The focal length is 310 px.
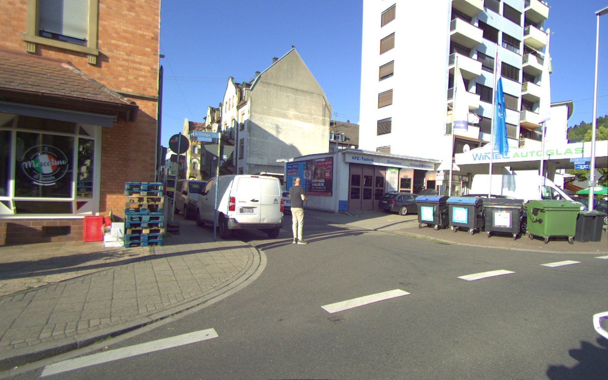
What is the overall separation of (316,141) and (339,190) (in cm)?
2283

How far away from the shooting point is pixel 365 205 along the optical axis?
73.6ft

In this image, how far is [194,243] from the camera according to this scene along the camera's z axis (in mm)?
7719

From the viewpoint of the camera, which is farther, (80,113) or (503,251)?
(503,251)

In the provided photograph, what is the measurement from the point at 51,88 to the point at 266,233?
661cm

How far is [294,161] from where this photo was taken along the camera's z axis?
26566mm

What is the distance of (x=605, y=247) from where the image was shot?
10.1 meters

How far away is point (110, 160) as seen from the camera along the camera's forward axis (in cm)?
805

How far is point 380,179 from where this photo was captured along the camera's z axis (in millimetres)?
23342

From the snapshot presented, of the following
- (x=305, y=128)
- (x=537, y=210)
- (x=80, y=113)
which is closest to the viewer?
(x=80, y=113)

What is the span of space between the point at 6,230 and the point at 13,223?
196 millimetres

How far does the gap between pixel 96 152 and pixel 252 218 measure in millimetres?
4329

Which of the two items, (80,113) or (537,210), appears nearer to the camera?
(80,113)

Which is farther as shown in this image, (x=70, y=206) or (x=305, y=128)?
(x=305, y=128)

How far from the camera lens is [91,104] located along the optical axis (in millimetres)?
6602

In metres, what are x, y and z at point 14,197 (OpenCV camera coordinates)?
(-6.54, 0.11, 6.98)

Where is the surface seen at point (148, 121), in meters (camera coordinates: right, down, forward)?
(-4.32, -1.86, 8.50)

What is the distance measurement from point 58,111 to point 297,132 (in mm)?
35782

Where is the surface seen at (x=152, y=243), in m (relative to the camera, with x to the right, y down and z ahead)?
(-3.62, 1.16, 7.32)

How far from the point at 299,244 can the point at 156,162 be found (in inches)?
181

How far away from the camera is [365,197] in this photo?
22.4 meters

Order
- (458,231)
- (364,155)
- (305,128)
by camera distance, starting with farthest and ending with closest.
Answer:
1. (305,128)
2. (364,155)
3. (458,231)

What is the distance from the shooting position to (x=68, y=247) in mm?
6962
